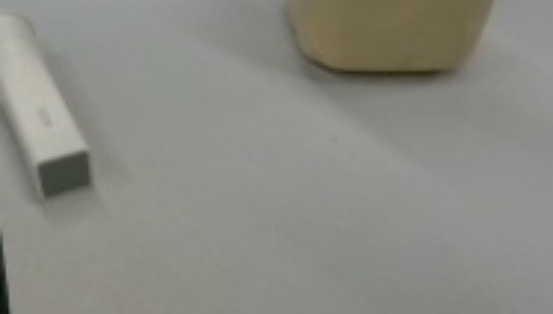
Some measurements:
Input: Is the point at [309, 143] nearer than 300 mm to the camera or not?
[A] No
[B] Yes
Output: B
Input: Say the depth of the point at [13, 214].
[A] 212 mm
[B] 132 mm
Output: A
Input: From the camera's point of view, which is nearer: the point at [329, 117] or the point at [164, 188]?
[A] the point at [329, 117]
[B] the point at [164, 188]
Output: B
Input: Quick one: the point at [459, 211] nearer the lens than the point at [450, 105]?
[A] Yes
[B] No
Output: A
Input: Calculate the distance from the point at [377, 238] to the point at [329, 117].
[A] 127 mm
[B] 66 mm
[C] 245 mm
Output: B
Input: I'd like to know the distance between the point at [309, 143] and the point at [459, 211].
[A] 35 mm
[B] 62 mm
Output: B
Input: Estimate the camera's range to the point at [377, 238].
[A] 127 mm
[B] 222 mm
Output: B
